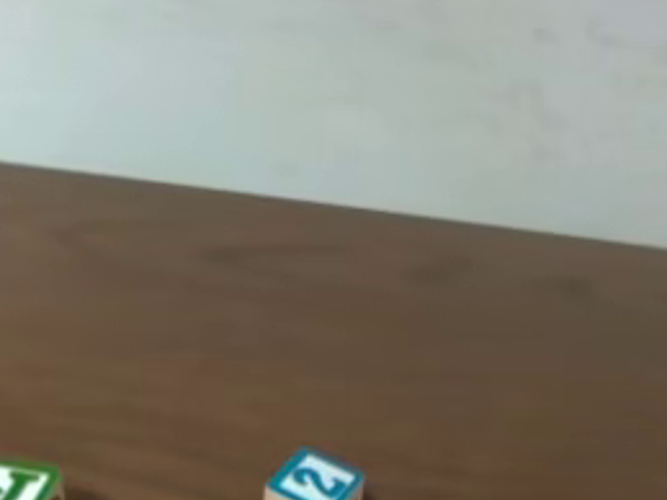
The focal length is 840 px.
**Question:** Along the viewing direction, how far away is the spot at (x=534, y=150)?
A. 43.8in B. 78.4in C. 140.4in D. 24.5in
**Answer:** D.

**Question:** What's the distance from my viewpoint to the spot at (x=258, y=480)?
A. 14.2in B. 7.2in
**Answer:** A.

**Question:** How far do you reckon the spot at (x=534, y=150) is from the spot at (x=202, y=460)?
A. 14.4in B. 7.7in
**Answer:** A.

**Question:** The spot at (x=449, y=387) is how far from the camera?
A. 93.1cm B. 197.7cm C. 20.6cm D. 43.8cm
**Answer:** D.

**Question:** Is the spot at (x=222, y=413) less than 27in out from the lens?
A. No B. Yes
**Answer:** B.

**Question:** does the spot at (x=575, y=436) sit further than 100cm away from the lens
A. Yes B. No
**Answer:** B.

